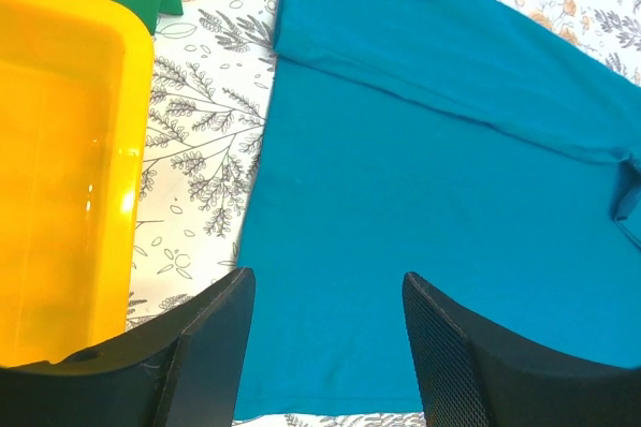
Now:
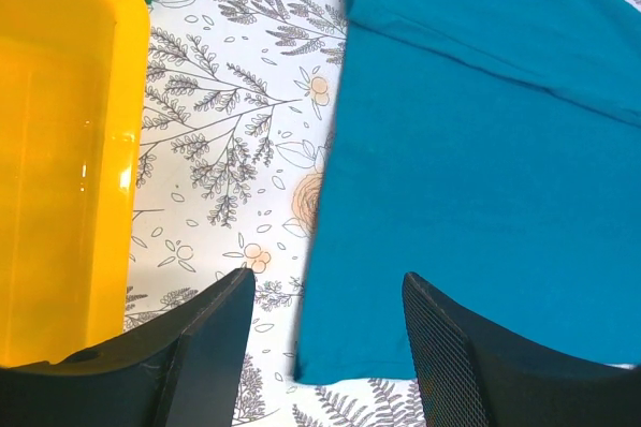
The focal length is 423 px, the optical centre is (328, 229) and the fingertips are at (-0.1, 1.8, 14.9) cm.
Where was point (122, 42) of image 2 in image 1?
[130, 69]
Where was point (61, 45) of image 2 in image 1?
[74, 72]
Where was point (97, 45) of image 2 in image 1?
[105, 72]
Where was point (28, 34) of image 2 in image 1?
[45, 63]
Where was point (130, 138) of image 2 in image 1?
[135, 154]
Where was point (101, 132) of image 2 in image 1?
[107, 150]
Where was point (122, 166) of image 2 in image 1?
[127, 180]
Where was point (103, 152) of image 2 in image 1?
[110, 167]
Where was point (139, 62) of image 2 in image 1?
[144, 87]
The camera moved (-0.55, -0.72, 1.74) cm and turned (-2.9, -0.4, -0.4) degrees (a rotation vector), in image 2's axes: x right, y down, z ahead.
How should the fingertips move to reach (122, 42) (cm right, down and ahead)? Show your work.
Match in image 1: (130, 69)
Lens distortion: small
With the camera's turn undone = (130, 69) rotated by (2.9, 0.4, 0.4) degrees = (131, 43)
Disparity in x = 131 - 122 = 9 px, too small to triangulate
Depth ≈ 15.1 cm
Right of the camera ≈ -7.5 cm
Down from the camera ≈ -6.8 cm
Offset = (right, down, depth) - fingertips = (-7.5, -6.8, 15.1) - (-0.1, 1.8, 14.9) = (-7.4, -8.6, 0.2) cm
Between the fingers? no
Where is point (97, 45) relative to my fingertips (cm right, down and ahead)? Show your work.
Match in image 1: (105, 72)
Lens distortion: small
With the camera's turn undone = (105, 72) rotated by (2.9, 0.4, 0.4) degrees = (105, 46)
Disparity in x = 105 - 97 = 8 px, too small to triangulate
Depth ≈ 17.7 cm
Right of the camera ≈ -9.9 cm
Down from the camera ≈ -7.8 cm
Offset = (right, down, depth) - fingertips = (-9.9, -7.8, 17.7) - (-0.1, 1.8, 14.9) = (-9.8, -9.6, 2.8) cm
Between the fingers? no
